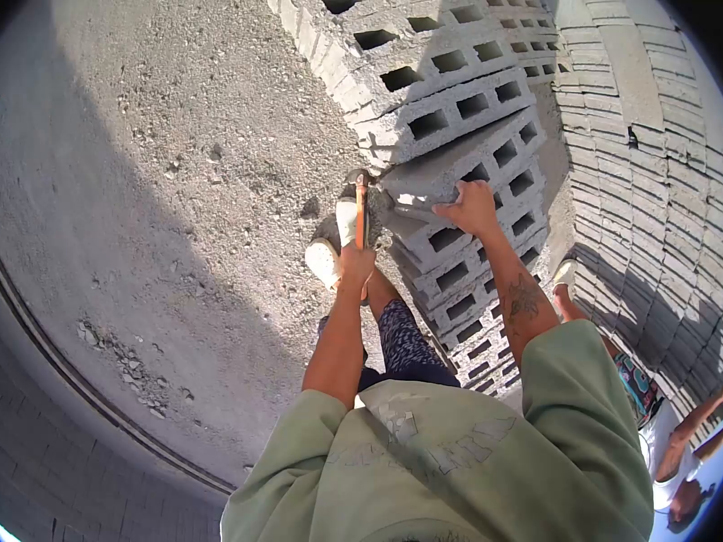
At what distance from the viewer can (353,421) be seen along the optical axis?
307 millimetres

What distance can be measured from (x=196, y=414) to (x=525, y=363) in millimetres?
1668

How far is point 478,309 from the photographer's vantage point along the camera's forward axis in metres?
0.659

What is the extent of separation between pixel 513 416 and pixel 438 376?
1.197 feet

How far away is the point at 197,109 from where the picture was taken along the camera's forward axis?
0.692 meters

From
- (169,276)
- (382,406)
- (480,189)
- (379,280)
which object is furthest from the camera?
(169,276)

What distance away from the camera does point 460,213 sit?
409mm

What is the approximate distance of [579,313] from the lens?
47.69 inches

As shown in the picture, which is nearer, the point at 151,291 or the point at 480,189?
the point at 480,189

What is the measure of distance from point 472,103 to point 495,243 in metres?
0.306

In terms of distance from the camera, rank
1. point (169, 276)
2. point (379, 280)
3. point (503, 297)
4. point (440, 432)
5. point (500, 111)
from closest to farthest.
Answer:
1. point (440, 432)
2. point (503, 297)
3. point (500, 111)
4. point (379, 280)
5. point (169, 276)

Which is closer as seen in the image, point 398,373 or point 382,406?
point 382,406

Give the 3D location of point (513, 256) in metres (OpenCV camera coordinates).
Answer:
(0.215, -0.022, 0.351)

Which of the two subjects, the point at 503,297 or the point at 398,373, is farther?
the point at 398,373

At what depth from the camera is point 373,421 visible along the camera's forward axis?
322 millimetres

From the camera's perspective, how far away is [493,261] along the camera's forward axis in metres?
0.374

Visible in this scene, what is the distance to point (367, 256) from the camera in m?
0.548

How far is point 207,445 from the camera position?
4.510ft

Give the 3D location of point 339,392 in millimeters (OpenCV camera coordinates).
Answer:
(-30, 177, 376)

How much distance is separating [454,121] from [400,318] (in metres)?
0.458

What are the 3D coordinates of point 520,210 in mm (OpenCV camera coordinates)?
(372, -146, 563)

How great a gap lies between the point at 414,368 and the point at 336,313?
22.0 centimetres

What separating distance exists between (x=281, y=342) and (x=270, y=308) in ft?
0.603
